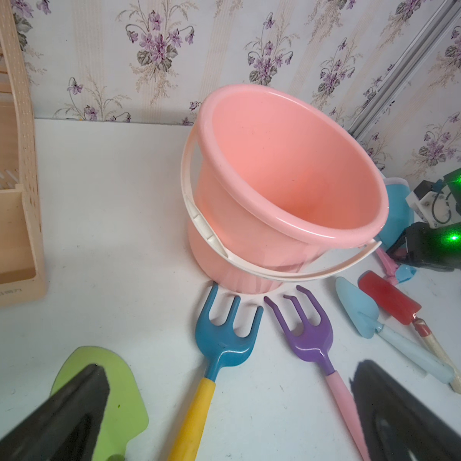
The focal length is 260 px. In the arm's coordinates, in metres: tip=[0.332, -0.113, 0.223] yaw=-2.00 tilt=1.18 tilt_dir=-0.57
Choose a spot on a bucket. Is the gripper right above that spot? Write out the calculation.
Bucket: at (330, 207)
Spot straight below the gripper: (158, 424)
Error right in the image: about 0.170 m
Error up in the image: about 0.215 m
Image right, in the arm's axes = (cos(yaw), sin(yaw)) = (cos(-2.00), sin(-2.00)) = (-0.416, -0.909)
Image up, in the arm's axes = (-sin(yaw), cos(yaw)) = (0.909, -0.416)
Move = error right * image right + error up * image up = 0.170 * (-0.416, -0.909) + 0.215 * (0.909, -0.416) = (0.125, -0.244) m
Goal = tip + move = (0.332, -0.113) + (0.125, -0.244) = (0.457, -0.357) m
Length of the move = sqrt(0.125^2 + (-0.244)^2) = 0.274 m
Lined up (within 0.02 m)? 0.274 >= 0.02, so no
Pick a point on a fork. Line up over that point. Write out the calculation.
Fork: at (312, 344)
Spot straight below the gripper: (158, 424)
Error right in the image: about 0.179 m
Error up in the image: about 0.082 m
Image right, in the arm's axes = (cos(yaw), sin(yaw)) = (cos(-2.00), sin(-2.00)) = (-0.416, -0.909)
Image up, in the arm's axes = (-sin(yaw), cos(yaw)) = (0.909, -0.416)
Move = error right * image right + error up * image up = 0.179 * (-0.416, -0.909) + 0.082 * (0.909, -0.416) = (0.000, -0.197) m
Goal = tip + move = (0.332, -0.113) + (0.000, -0.197) = (0.332, -0.310) m
Length of the move = sqrt(0.000^2 + (-0.197)^2) = 0.197 m
Lined up before the move (within 0.02 m)? 0.197 >= 0.02, so no
